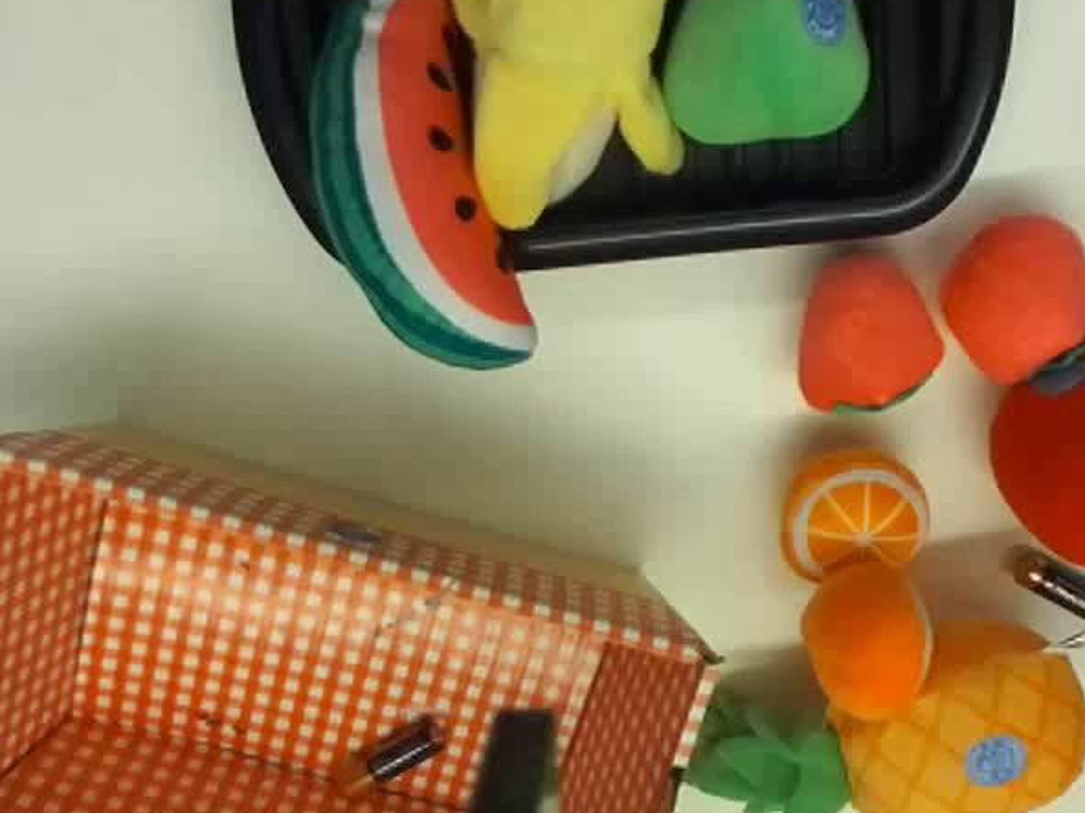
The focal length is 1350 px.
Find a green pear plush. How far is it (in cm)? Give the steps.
Location: (768, 37)
Endpoints: (671, 32), (861, 32)
Size in pixels = 861 − 671 = 190 px
Actual size ≈ 6.0 cm
Distance from the camera = focal length × actual size / size in pixels = 1350 × 6.0 / 190 = 42.6 cm
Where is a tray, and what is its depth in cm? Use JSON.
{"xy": [740, 230], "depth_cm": 47.5}
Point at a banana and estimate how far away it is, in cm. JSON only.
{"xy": [575, 26], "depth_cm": 41.6}
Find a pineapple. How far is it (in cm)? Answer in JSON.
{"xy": [968, 744], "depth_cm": 50.2}
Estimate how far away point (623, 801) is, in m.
0.518
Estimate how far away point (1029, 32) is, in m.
0.474
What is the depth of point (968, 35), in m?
0.450
